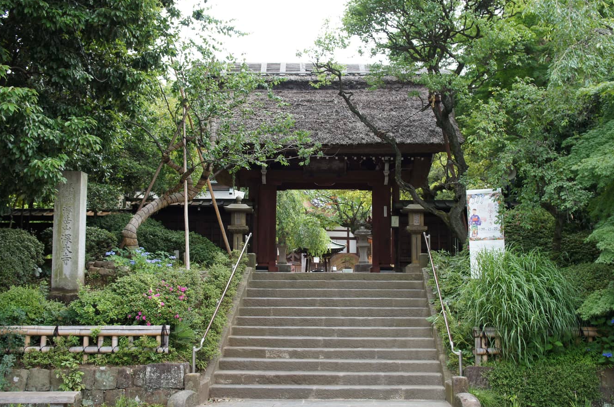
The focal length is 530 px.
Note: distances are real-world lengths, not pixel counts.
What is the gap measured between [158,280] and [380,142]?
573 cm

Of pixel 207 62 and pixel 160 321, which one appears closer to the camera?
pixel 160 321

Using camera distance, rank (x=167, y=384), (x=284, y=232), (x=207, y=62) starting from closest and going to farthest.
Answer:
(x=167, y=384), (x=207, y=62), (x=284, y=232)

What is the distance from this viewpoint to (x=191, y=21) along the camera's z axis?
30.9 ft

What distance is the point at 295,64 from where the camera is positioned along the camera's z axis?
54.0ft

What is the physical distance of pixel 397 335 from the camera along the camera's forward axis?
8296 millimetres

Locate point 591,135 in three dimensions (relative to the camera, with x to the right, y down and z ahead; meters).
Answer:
(3.75, -0.90, 7.00)

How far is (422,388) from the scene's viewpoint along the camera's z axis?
6973 mm

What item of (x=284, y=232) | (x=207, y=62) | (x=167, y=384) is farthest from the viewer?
(x=284, y=232)

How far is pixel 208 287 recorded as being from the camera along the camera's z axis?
26.7 ft

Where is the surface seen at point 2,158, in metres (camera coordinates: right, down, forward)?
(-3.80, -0.56, 6.55)

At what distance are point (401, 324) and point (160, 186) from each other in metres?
7.10

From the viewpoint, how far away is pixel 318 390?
7010mm

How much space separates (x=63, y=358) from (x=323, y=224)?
18.3 meters

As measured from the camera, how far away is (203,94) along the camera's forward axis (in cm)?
922

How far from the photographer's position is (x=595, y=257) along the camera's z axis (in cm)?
836

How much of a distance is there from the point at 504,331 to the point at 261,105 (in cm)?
610

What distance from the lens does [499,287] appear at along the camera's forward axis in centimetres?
697

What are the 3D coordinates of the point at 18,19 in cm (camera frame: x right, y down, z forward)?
(-382, -244, 695)

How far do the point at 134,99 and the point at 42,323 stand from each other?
356 centimetres

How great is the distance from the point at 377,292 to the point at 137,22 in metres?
5.91

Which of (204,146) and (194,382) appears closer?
(194,382)

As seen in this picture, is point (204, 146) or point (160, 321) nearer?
point (160, 321)
